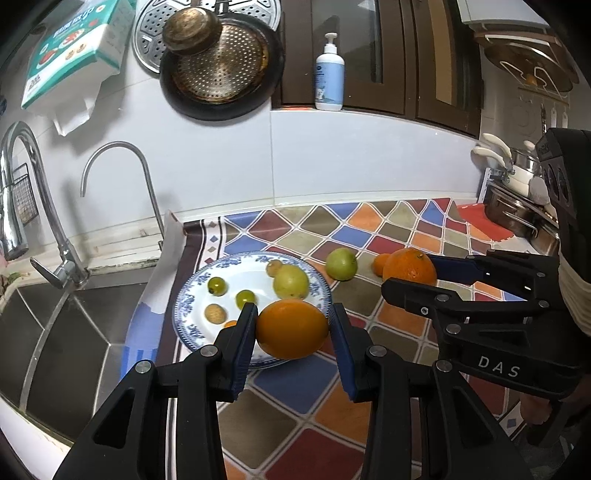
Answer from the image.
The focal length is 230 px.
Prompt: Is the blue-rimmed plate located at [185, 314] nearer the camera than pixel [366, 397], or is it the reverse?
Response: pixel [366, 397]

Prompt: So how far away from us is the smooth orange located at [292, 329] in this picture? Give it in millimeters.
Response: 103 millimeters

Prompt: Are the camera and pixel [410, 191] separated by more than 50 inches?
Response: nope

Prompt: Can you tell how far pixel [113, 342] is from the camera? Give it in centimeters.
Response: 25.5 centimeters

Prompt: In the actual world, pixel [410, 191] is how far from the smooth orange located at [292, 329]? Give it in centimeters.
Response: 58.1 centimeters

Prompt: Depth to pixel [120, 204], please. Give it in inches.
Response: 15.5 inches

